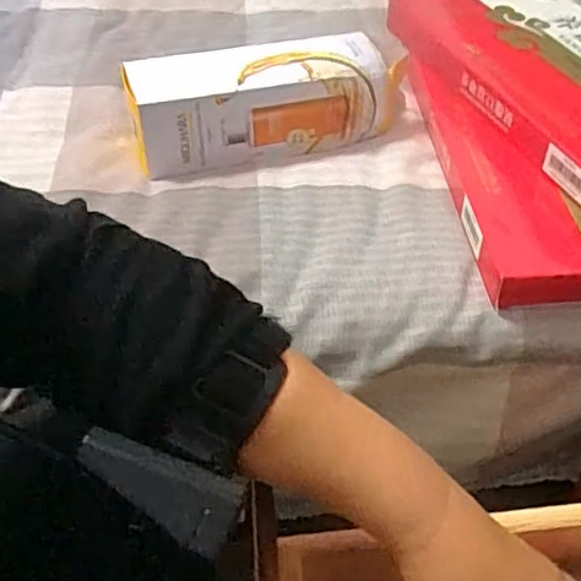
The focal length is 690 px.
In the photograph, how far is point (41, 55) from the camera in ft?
2.055

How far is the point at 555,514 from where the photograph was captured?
38.4cm

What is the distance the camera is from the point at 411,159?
1.756 feet

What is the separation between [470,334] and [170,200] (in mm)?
228

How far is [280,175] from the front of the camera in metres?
0.509

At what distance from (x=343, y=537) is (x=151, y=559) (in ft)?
0.331

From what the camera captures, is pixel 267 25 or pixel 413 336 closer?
pixel 413 336

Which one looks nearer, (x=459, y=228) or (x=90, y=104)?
(x=459, y=228)

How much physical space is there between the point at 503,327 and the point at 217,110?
251 mm

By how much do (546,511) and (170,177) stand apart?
13.61 inches

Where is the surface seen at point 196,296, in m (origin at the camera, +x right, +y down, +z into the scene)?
(-0.039, 0.002, 0.291)

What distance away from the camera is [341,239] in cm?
46.4

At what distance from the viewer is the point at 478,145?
53.4 cm

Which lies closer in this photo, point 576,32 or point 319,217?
point 319,217

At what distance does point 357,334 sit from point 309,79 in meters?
0.203

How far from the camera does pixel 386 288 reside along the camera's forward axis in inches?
17.36

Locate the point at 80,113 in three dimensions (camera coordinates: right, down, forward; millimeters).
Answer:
(-171, -145, 572)

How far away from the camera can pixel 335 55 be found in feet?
1.701

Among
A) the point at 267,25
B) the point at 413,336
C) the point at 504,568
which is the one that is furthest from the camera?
the point at 267,25

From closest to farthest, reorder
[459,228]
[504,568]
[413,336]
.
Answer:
1. [504,568]
2. [413,336]
3. [459,228]

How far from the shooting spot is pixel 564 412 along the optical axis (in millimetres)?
463

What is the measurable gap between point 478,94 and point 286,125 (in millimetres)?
153

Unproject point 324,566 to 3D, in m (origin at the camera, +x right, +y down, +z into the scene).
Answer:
(0.021, 0.170, 0.430)
